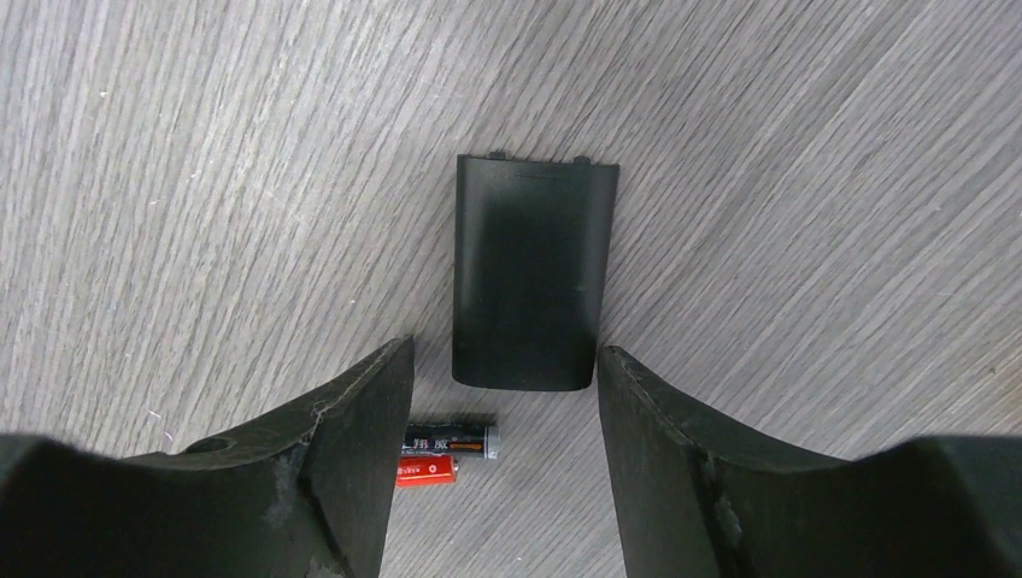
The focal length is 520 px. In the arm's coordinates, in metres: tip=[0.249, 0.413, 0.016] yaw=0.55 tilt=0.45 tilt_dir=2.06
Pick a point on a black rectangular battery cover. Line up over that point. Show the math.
Black rectangular battery cover: pixel (534, 211)
Spot straight below the gripper: (503, 349)
Gap right in the image ≈ 0.008 m
Gap up in the image ≈ 0.043 m
Image right, in the arm's axes = (cos(yaw), sin(yaw)) = (cos(0.55), sin(0.55)) = (0.853, 0.523)
Image up, in the arm's axes = (-sin(yaw), cos(yaw)) = (-0.523, 0.853)
Move = gap right × image right + gap up × image up = 0.008 × (0.853, 0.523) + 0.043 × (-0.523, 0.853) = (-0.016, 0.041) m
Goal = tip + move = (0.249, 0.413) + (-0.016, 0.041) = (0.233, 0.454) m
Length of the move = √((-0.016)² + 0.041²) = 0.044 m
Lined up before moving (within 0.02 m)? 0.044 ≥ 0.02, so no
